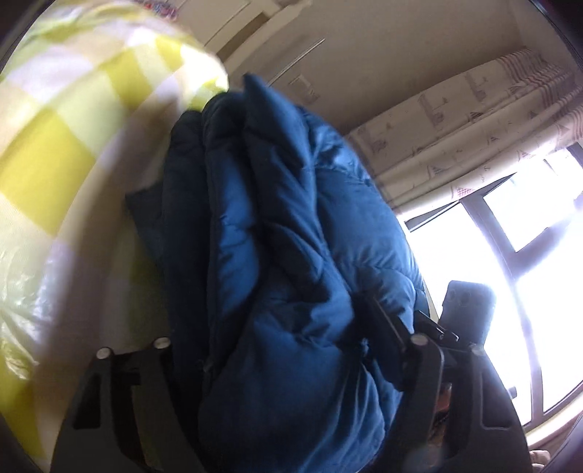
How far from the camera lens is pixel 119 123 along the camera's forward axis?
100 mm

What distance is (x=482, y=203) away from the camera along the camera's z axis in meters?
0.89

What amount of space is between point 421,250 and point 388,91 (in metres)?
0.95

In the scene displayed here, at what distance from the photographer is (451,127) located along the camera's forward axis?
0.76 m

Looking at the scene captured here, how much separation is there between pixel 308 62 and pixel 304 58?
3.7 cm

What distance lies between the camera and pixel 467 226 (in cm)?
97.0

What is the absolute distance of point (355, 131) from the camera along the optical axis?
3.287 ft

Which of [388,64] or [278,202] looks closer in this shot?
[278,202]

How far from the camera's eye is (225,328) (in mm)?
79

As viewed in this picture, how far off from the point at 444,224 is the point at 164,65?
1376 mm

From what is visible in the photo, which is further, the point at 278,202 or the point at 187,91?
the point at 187,91

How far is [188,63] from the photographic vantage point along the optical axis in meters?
0.21

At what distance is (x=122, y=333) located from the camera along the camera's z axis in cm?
8.1

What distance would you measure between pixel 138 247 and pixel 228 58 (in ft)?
3.44

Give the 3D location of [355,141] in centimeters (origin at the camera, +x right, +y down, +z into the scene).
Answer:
(31.5, -47.8, 99.2)

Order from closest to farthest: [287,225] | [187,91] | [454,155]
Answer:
[287,225] → [187,91] → [454,155]

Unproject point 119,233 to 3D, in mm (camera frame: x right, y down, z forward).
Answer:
(-96, -3, 100)

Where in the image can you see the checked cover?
(55, 156)
